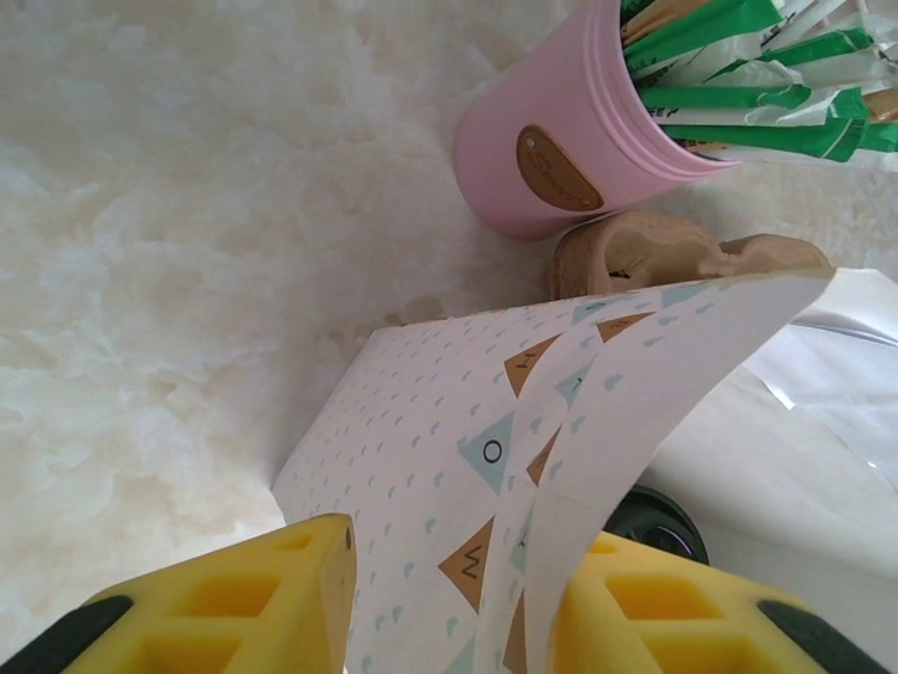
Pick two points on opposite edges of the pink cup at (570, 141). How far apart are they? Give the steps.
True span ≈ 9.2 cm
Edge pixels: (518, 65), (617, 209)
Span in pixels = √((617 − 518)² + (209 − 65)²) = 175 px
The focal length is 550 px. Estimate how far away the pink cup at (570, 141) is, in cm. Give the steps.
Depth = focal length × true span ÷ span in pixels = 550 × 9.2 ÷ 175 = 28.9 cm
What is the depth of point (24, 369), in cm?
26.4
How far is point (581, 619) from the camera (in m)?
0.064
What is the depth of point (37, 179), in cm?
27.0
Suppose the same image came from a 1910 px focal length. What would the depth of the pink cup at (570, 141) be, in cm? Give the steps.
Depth = focal length × true span ÷ span in pixels = 1910 × 9.2 ÷ 175 = 100.4 cm
